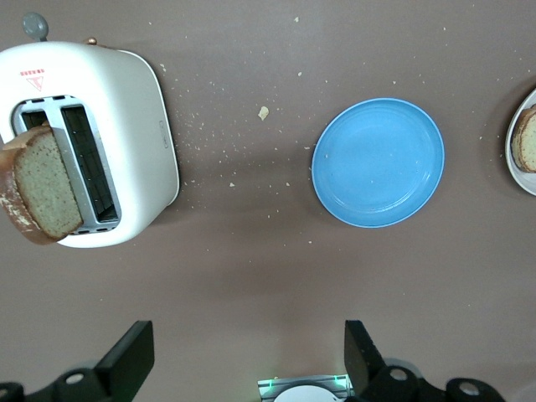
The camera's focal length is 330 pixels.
Please give the horizontal and the vertical move that line up the jaws with the plate located at column 378, row 158. Report lengths in centimetres. Leave out the unit. Count right and up as positive.
[17.6, 10.3]
Please give the horizontal and the vertical move that line up the jaws with the toaster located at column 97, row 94. Report lengths in centimetres. Leave out the unit. Positive means right and up.
[-16.4, 15.8]
Please give the horizontal and the vertical move that line up the jaws with the slice located at column 38, row 200. Report lengths in centimetres. Leave out the unit. Positive means right and up.
[-20.9, 5.4]
